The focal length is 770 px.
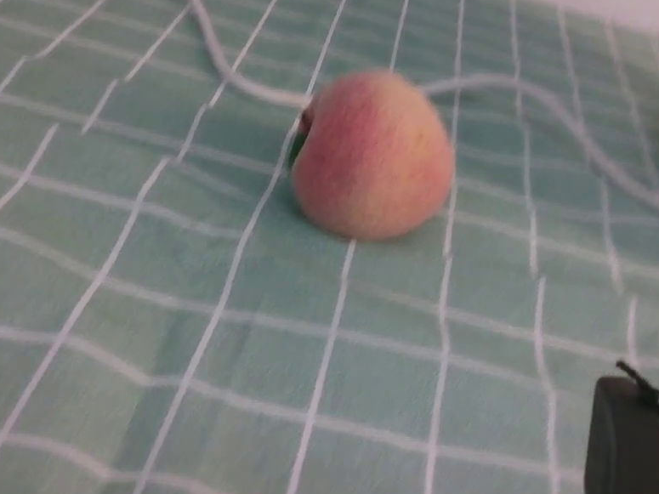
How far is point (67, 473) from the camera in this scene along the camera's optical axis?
244 millimetres

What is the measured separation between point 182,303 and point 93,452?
0.246ft

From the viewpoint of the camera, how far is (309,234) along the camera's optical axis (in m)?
0.368

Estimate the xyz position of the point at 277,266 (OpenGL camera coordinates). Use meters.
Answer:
(-0.023, -0.009, -0.342)

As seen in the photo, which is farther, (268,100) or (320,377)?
(268,100)

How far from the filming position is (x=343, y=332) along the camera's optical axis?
1.056 ft

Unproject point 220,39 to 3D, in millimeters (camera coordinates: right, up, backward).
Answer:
(-70, 135, -511)

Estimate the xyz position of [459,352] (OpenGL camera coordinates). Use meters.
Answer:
(0.058, -0.047, -0.337)

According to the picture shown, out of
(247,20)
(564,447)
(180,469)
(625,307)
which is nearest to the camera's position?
(180,469)

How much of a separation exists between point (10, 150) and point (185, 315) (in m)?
0.120

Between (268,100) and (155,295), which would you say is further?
(268,100)

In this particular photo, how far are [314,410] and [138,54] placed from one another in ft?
0.875

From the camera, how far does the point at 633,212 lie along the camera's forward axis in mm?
463

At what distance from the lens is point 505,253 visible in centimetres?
40.7

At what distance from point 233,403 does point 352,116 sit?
0.421 ft

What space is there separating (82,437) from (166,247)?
101 mm

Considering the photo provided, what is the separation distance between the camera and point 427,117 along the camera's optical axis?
34.4cm

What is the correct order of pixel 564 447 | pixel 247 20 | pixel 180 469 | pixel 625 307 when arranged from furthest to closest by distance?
1. pixel 247 20
2. pixel 625 307
3. pixel 564 447
4. pixel 180 469

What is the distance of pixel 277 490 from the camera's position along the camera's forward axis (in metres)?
0.257

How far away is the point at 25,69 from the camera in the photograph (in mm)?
413

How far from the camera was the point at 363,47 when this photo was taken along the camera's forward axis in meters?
0.561

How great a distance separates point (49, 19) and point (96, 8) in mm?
37

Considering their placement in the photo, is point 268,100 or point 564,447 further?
point 268,100
